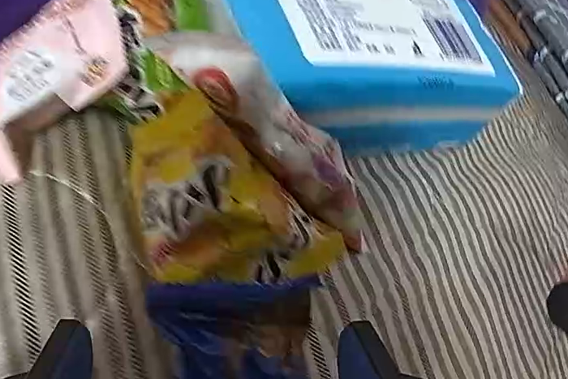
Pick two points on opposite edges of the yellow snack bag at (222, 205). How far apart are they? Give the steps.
Physical size ≈ 4.5 cm
Opposite edges: (152, 275), (262, 167)
Size in pixels = √((262 − 152)² + (275 − 167)²) = 154 px
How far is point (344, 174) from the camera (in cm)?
16.7
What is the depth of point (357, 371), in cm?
10.1
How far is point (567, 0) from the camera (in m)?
0.428
